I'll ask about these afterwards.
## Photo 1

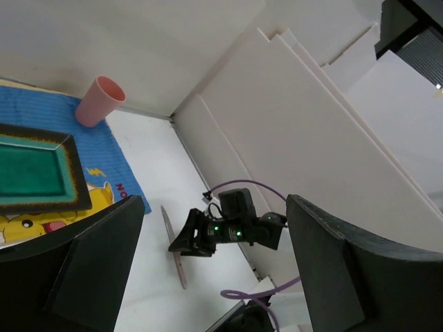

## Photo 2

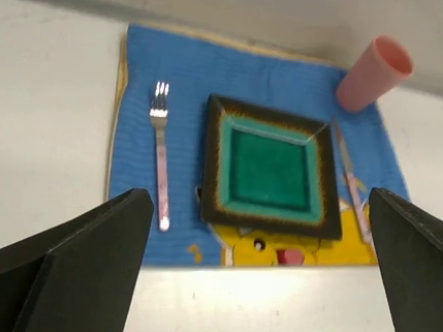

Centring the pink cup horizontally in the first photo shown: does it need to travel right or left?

right

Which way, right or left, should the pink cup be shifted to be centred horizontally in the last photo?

left

